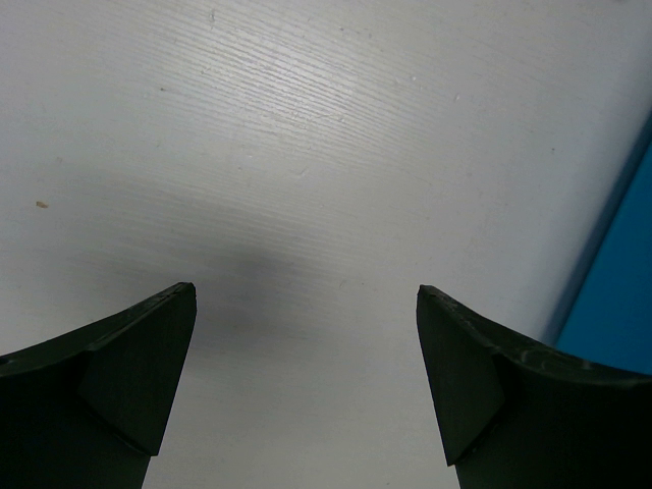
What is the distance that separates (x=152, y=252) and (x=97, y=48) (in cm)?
12.3

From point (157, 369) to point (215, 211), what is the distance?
15.9 cm

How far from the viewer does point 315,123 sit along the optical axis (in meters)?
0.26

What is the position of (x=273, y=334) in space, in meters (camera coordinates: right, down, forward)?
(-0.033, 0.063, 0.291)

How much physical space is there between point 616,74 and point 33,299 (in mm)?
436

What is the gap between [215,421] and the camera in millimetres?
299

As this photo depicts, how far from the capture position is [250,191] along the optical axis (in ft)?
0.86

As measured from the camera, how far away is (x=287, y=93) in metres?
0.25

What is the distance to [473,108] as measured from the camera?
27.8cm

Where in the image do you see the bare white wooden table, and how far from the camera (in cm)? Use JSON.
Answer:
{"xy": [306, 122], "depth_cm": 25.9}

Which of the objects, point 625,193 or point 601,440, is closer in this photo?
point 601,440

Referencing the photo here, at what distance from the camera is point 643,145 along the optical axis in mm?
311

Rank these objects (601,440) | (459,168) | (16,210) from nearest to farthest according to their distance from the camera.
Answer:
(601,440) → (16,210) → (459,168)

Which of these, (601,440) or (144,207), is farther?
(144,207)

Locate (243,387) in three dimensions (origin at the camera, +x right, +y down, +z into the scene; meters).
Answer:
(-0.055, 0.103, 0.297)

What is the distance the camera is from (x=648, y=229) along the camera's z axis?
27.6 cm

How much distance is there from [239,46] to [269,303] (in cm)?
16.8

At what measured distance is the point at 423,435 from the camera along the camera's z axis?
34.0 cm
